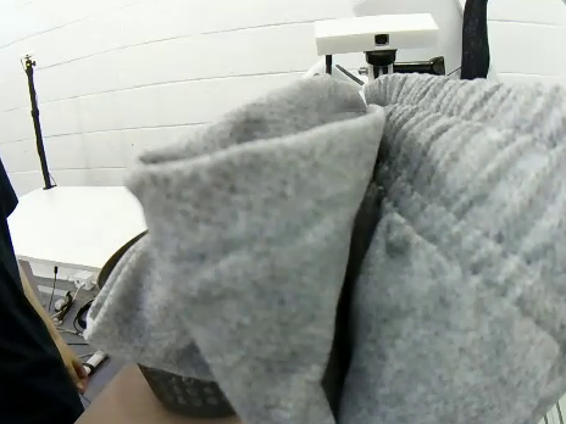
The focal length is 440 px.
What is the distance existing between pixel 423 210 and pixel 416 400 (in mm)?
29

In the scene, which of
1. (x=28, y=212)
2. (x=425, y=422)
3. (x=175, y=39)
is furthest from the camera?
(x=175, y=39)

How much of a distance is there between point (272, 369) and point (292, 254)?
0.018 metres

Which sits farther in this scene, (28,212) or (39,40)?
(39,40)

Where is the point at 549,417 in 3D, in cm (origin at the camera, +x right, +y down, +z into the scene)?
(44.3, 34.0, 58.4)

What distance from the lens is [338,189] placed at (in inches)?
2.48

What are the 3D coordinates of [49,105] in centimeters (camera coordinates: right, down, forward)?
(-115.3, -53.5, 193.2)

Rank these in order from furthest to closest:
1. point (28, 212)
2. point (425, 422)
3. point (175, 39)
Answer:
1. point (175, 39)
2. point (28, 212)
3. point (425, 422)

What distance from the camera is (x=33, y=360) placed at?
0.494 meters

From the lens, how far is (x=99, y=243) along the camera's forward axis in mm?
1086

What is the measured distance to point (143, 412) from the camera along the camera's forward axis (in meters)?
0.533

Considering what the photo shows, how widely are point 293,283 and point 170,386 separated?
495 millimetres

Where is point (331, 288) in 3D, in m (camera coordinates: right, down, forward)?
(0.007, 0.011, 0.064)

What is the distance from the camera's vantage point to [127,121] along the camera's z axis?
1.852m

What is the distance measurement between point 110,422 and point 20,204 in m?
1.270

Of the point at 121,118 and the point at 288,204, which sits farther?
the point at 121,118

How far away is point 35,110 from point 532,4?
1.908 m

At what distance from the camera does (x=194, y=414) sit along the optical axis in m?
0.515

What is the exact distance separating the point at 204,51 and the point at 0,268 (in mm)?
1389

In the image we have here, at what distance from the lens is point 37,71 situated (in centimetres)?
187.8

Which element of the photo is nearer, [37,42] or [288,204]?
[288,204]

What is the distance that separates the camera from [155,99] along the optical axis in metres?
1.787

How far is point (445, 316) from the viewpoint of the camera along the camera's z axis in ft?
0.193
